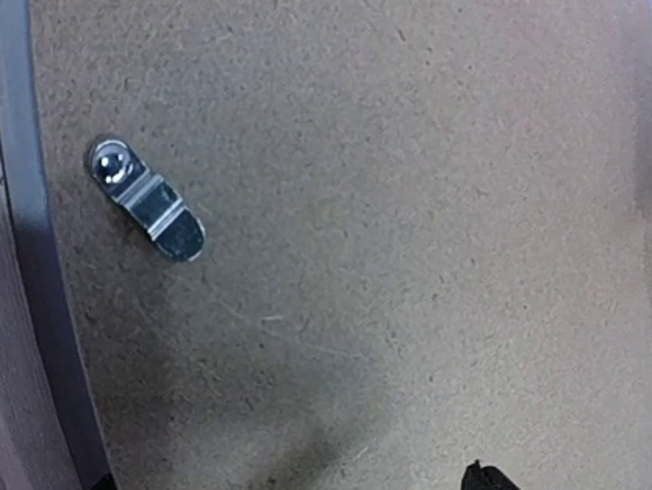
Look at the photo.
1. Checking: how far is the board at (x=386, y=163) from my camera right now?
13.9 centimeters.
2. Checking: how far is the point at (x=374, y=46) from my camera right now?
13.8 centimeters.
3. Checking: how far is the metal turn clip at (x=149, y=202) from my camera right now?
9.6 centimeters.
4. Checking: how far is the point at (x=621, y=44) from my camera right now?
26.1 centimeters.
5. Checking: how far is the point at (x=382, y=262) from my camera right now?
13.6 centimeters.
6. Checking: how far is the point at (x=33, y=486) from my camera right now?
10.6 centimeters.
